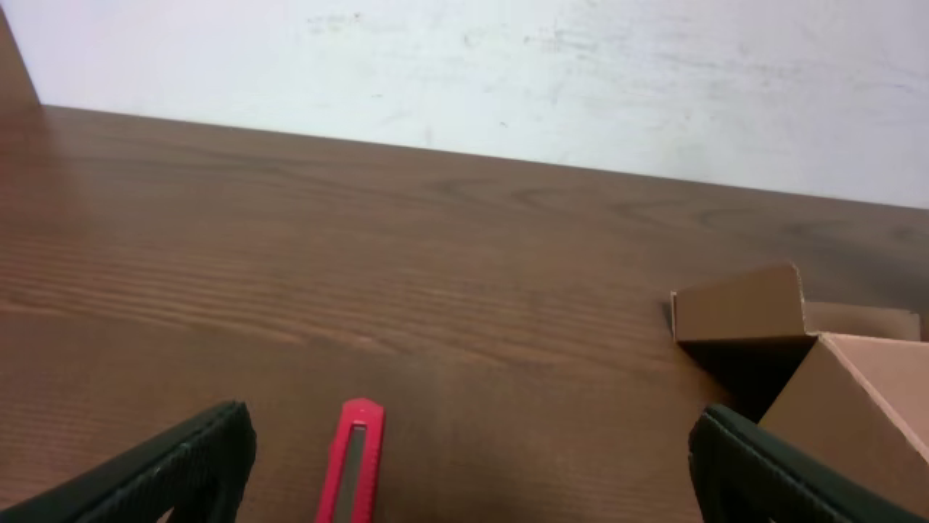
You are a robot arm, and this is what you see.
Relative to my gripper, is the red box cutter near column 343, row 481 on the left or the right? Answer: left
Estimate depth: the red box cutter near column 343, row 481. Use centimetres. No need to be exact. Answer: approximately 24 centimetres
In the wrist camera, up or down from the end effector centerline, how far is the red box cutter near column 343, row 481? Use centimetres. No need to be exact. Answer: 13 centimetres down
